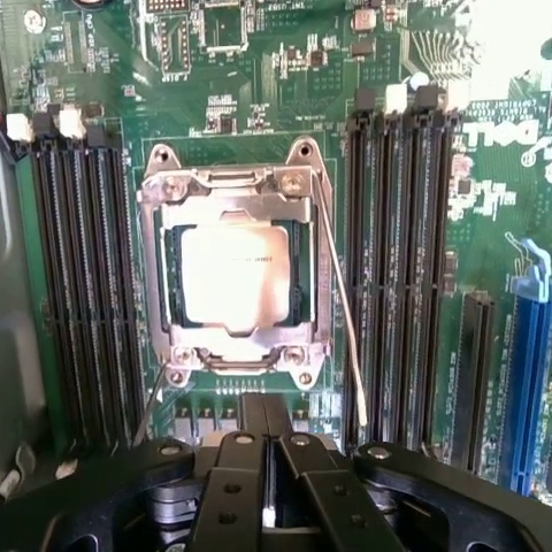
Q1. is a 33 millimetres opening between the fingers wide enough for the cpu? (Y/N)
A1. N

Q2. Picture-wise, does getting the metal-framed socket to the cpu require moving it down or up?
A2. down

